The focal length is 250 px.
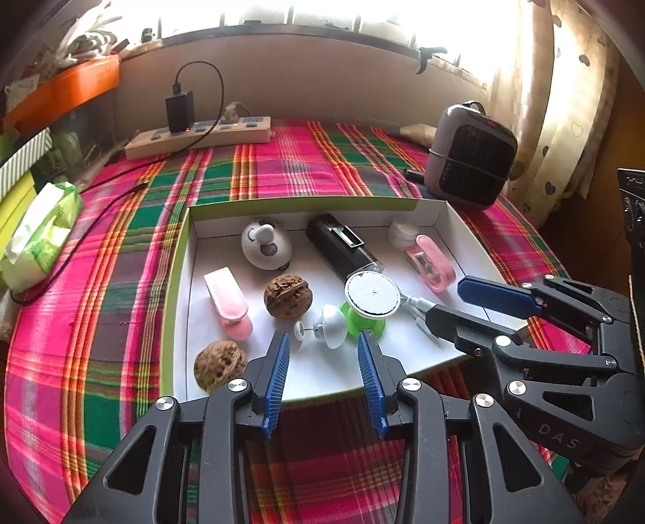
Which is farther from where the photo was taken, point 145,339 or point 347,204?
point 347,204

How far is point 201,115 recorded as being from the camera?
402 mm

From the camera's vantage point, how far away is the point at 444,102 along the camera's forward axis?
46.3 cm

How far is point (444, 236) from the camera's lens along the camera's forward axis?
23.5 centimetres

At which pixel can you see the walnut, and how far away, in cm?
(287,296), 14.7 cm

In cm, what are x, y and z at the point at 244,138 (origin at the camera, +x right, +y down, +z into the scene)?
(-12.1, -20.9, 32.8)

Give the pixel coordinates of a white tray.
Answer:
(403, 355)

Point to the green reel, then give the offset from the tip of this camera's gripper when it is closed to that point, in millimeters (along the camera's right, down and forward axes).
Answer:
[369,306], offset (27, -16, 7)

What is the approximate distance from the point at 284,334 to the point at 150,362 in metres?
0.10

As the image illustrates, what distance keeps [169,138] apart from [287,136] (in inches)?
7.92

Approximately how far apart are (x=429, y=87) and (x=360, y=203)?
0.50m

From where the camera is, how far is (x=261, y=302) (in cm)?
16.6

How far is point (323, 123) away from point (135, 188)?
0.38 meters

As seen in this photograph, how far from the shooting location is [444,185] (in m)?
0.28

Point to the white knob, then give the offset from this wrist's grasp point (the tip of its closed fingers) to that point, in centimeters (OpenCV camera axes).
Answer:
(329, 321), offset (0.4, -0.8, 0.7)

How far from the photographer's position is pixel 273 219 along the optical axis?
0.20 metres

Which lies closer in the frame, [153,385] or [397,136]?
[153,385]

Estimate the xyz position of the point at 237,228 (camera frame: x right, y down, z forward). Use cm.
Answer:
(-7.1, -3.8, 19.7)

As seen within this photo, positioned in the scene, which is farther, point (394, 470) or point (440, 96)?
point (440, 96)

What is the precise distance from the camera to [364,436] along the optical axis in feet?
0.40

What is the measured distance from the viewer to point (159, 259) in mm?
178
